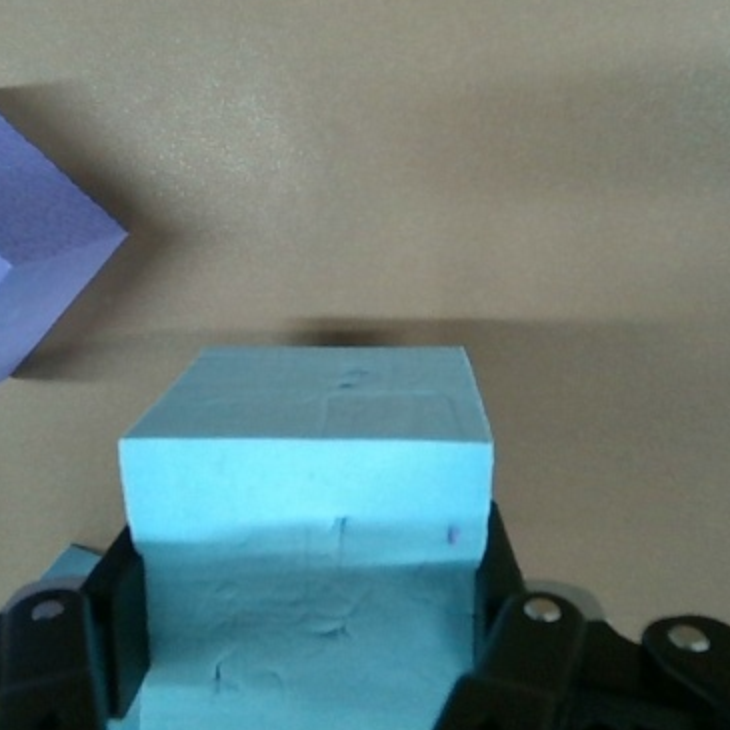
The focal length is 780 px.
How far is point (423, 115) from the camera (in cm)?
20.4
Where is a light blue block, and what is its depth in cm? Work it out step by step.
Location: (309, 487)
Opposite edges: (137, 545), (483, 545)
Span in pixels = 483 − 137 = 346 px
True span ≈ 5.9 cm
Distance from the camera = focal length × true span ÷ span in pixels = 780 × 5.9 ÷ 346 = 13.3 cm
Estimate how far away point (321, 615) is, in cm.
13.1
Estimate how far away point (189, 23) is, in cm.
20.6
